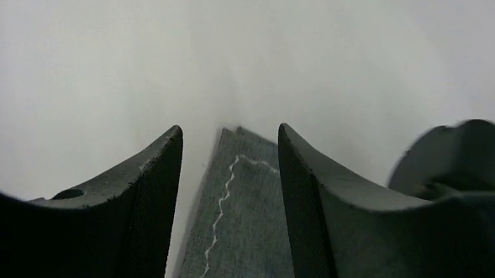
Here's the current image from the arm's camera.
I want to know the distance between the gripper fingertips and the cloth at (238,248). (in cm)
16.3 cm

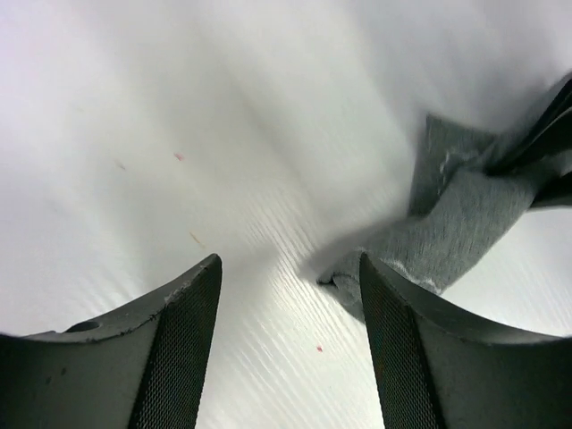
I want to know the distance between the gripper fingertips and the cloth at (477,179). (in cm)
15.2 cm

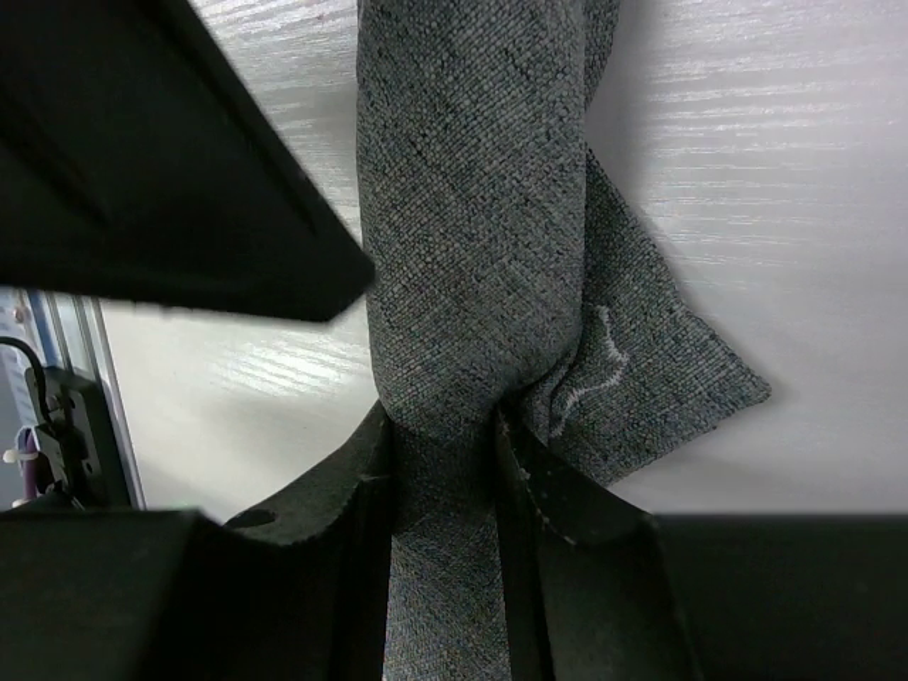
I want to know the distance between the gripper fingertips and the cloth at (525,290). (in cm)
4.9 cm

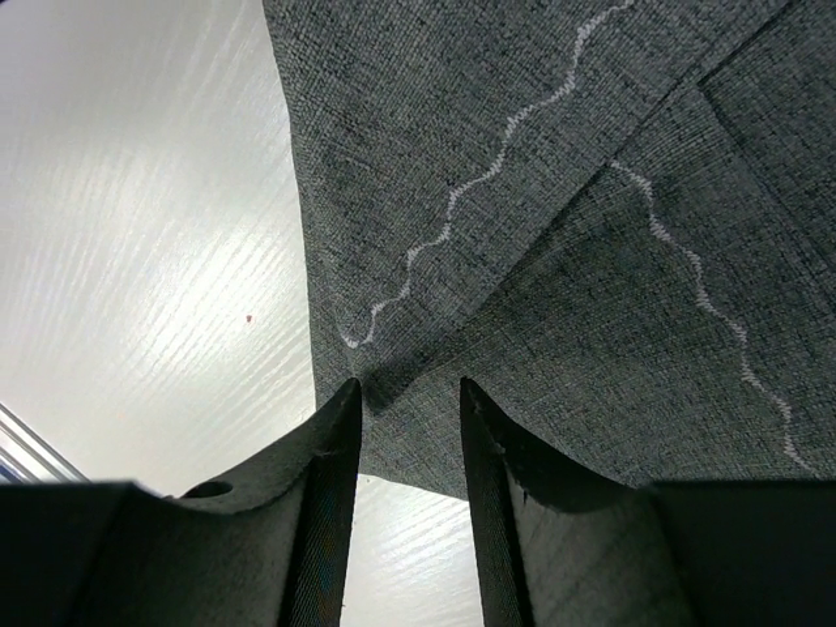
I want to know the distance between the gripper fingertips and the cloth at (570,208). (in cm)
6.6 cm

